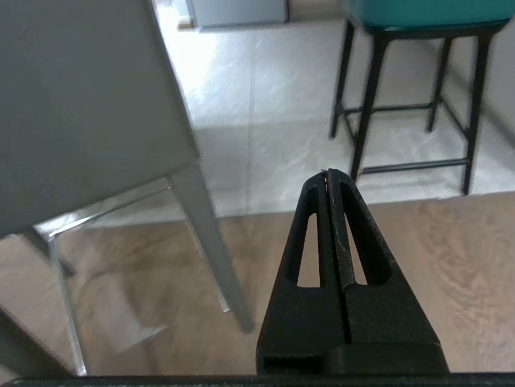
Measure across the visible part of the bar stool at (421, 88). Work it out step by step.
Real span ~ 46.8 cm
Edges: (338, 78), (482, 96)
Apparent span = sqrt((482 - 338)**2 + (96 - 78)**2) = 145 px
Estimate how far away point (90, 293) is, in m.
0.956
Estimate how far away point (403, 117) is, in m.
1.495
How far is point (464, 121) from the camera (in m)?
1.449
